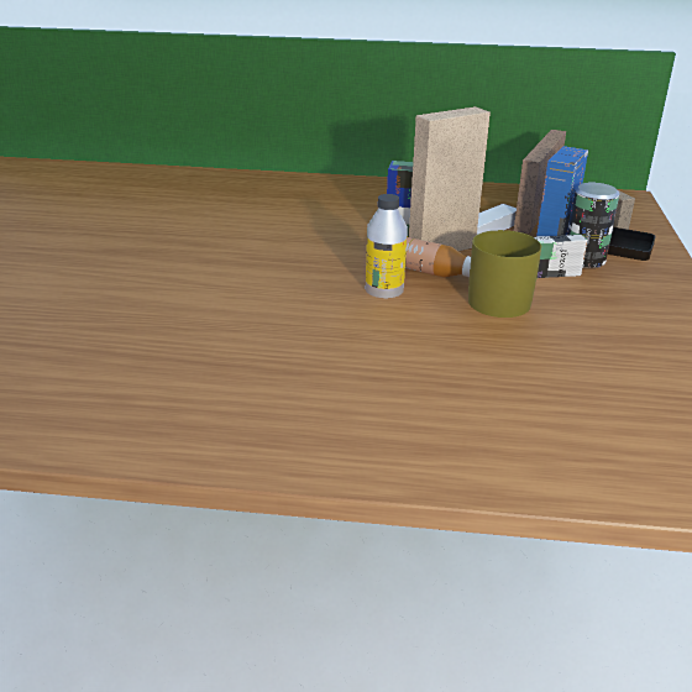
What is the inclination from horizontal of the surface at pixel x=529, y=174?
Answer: 90°
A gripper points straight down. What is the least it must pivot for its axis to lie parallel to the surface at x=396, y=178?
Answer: 0°
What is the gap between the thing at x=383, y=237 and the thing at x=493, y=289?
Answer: 9 cm
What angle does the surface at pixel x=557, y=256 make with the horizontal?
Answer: 90°
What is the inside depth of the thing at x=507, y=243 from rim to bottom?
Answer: 9 cm
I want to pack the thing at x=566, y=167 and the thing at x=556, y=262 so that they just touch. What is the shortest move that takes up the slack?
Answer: 5 cm
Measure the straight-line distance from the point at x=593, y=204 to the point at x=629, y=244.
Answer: 18 cm
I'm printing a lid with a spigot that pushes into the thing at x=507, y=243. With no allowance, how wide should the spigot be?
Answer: 9 cm
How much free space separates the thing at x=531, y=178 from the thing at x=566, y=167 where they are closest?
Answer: 3 cm
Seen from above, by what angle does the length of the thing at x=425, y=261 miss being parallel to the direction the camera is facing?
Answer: 63°
